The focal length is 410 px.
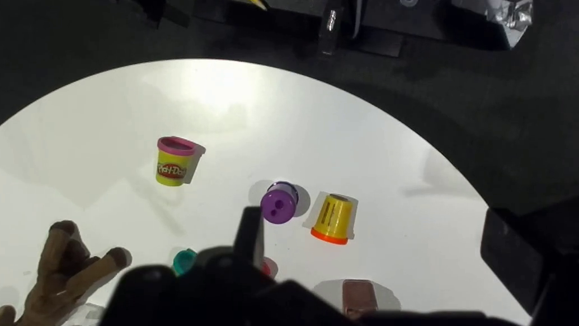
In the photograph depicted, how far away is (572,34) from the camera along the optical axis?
1.221 m

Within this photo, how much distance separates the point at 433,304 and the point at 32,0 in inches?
60.04

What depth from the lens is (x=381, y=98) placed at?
1.324 meters

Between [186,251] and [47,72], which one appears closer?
[186,251]

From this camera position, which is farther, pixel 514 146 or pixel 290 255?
pixel 514 146

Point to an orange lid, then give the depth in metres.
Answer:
[329,238], 0.534 metres

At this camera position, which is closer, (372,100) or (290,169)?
(290,169)

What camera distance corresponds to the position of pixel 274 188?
54.0 centimetres

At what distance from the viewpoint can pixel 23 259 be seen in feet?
2.088

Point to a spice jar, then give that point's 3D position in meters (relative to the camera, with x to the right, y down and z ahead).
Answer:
[360,296], at (0.091, 0.171, 0.524)

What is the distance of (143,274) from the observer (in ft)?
0.348

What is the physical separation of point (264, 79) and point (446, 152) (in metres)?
0.957

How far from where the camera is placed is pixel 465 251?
0.559 m

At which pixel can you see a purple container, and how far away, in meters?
(279, 206), 0.524 meters

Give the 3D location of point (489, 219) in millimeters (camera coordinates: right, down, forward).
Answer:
(76, 21, 155)

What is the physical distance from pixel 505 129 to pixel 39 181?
1.266 metres

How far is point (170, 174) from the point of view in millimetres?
546

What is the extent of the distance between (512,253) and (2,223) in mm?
711

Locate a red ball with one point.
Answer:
(267,269)

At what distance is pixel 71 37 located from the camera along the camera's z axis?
1.394 metres

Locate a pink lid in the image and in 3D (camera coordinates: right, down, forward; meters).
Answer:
(183, 150), at (-0.137, -0.016, 0.534)

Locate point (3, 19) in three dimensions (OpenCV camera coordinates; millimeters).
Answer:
(-964, -485, 1410)
